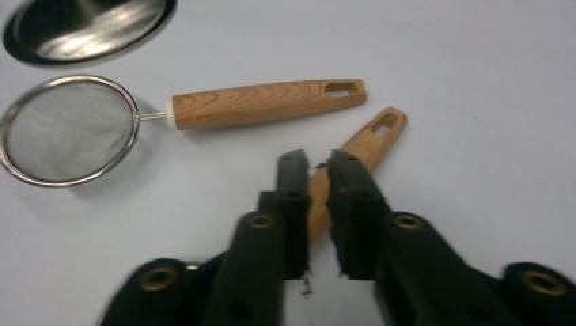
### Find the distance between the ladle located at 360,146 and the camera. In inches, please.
Approx. 6.3 in.

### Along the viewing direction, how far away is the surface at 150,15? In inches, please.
Approx. 9.9 in.

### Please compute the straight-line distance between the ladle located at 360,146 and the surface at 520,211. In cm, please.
Approx. 9.0 cm.

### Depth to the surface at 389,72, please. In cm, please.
Approx. 21.1 cm.

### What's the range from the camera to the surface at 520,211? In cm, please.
Approx. 15.4 cm.

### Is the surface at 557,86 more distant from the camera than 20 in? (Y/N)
N.

